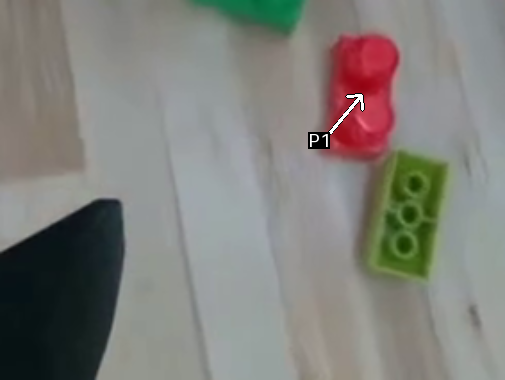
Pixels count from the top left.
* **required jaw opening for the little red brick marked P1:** 0.03 meters.
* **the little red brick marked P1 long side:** 0.07 meters.
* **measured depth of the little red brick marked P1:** 0.35 meters.
